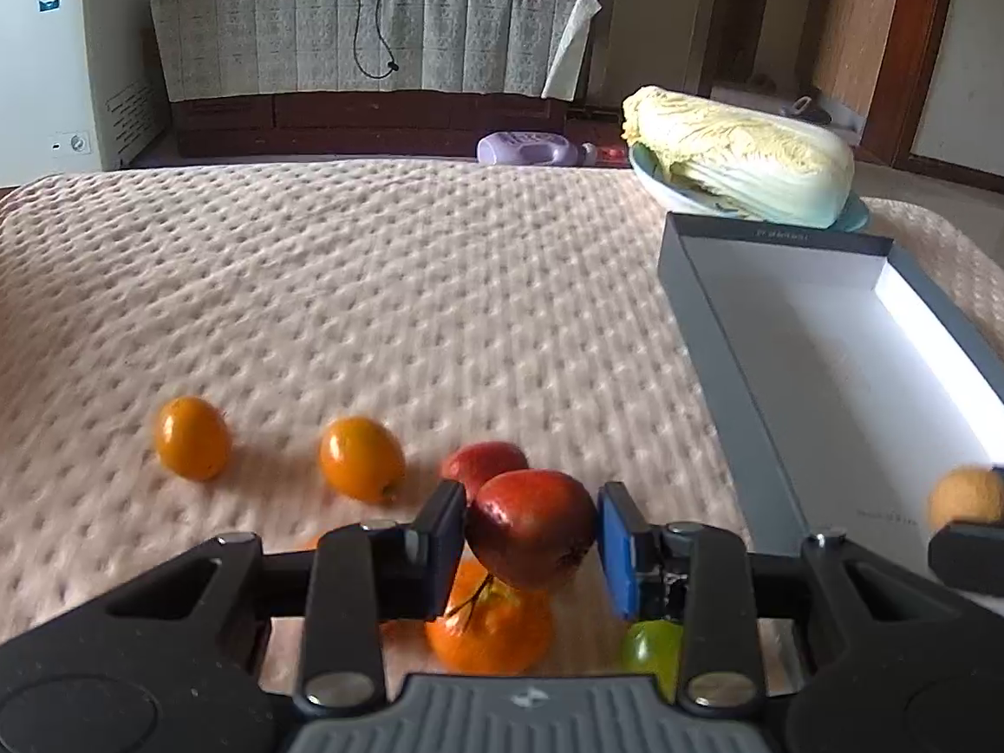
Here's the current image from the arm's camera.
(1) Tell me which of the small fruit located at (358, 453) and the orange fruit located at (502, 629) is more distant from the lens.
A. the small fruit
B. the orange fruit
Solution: A
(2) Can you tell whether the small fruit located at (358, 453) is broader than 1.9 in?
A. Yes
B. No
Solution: B
